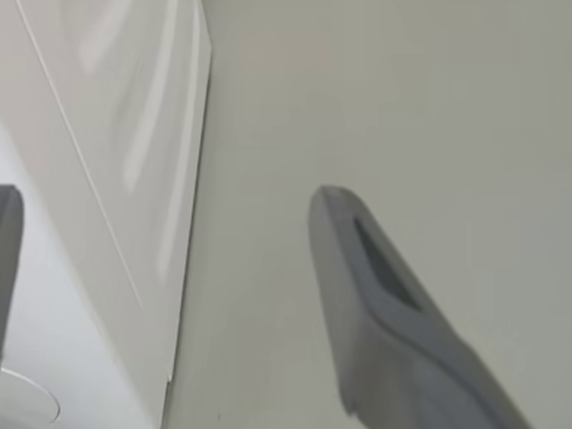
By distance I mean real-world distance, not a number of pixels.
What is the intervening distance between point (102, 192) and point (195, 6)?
32.6 cm

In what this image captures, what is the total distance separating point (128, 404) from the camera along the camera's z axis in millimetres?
415

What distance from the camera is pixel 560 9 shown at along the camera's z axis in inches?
27.93

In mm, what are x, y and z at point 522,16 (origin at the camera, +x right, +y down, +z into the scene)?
(222, -186, 709)

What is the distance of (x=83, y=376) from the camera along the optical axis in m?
0.391

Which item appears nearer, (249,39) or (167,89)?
(167,89)

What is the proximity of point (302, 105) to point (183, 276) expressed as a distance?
206 mm

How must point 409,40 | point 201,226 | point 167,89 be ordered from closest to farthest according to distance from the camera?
point 167,89 → point 201,226 → point 409,40

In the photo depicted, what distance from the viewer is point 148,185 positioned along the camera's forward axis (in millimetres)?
449

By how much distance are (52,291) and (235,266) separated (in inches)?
9.36

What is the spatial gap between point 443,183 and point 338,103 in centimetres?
11.9

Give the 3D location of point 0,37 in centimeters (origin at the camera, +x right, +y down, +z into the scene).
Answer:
(-10.5, -6.5, 25.4)

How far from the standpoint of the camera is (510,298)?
0.524 metres

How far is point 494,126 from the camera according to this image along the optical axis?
624 mm

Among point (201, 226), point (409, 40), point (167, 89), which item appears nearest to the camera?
point (167, 89)

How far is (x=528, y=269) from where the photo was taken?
0.537 m

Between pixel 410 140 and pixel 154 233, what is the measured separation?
0.842 feet

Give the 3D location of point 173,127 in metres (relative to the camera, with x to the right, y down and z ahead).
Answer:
(-0.080, -0.063, 0.528)

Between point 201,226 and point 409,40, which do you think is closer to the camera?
point 201,226

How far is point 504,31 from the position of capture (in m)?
0.698

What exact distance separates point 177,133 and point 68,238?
0.230 metres

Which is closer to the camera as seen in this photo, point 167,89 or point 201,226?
point 167,89

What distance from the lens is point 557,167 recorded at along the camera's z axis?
59.1 centimetres
